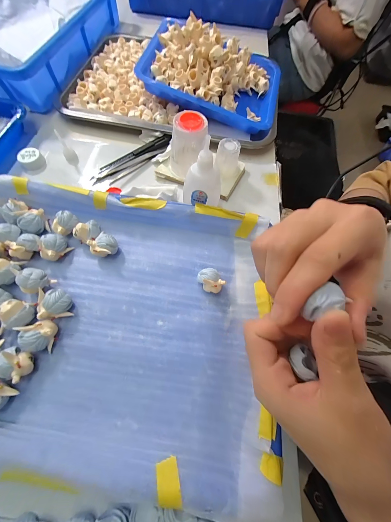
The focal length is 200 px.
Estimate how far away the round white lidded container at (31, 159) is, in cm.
27.7
